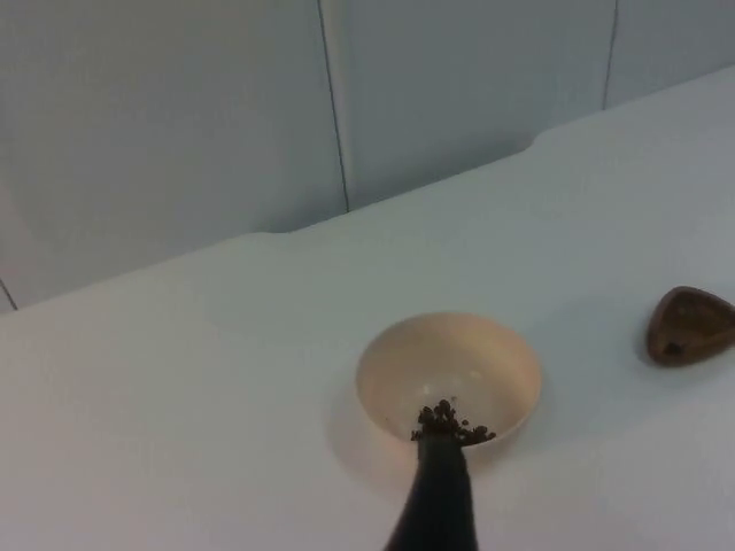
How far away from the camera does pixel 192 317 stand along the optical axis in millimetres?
738

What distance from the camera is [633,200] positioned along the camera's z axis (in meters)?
0.83

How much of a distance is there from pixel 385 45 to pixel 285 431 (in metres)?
0.44

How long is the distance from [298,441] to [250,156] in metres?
0.35

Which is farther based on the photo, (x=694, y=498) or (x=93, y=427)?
(x=93, y=427)

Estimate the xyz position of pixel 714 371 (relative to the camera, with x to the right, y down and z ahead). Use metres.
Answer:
(0.297, 0.072, 0.616)

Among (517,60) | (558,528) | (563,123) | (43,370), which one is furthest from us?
(563,123)

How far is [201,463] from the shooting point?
1.938ft

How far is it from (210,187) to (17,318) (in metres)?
0.25

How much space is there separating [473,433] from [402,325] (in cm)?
10.7

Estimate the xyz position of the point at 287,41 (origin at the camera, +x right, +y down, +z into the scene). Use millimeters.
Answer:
(-88, -256, 736)

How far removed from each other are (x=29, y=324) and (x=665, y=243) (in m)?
0.68

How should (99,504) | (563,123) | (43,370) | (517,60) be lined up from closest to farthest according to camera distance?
(99,504) < (43,370) < (517,60) < (563,123)

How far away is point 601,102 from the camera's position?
1.00 metres

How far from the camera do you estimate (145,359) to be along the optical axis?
2.279 feet

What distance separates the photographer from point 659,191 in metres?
0.84

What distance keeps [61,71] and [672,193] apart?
0.67 m

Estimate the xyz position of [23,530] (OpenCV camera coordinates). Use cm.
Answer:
(-27.2, 19.0, 55.5)

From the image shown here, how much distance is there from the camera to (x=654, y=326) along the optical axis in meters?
0.63

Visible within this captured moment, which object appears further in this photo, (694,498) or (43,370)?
(43,370)

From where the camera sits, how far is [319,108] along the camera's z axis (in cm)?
79.9

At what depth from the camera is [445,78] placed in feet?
2.80

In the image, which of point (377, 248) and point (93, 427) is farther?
point (377, 248)
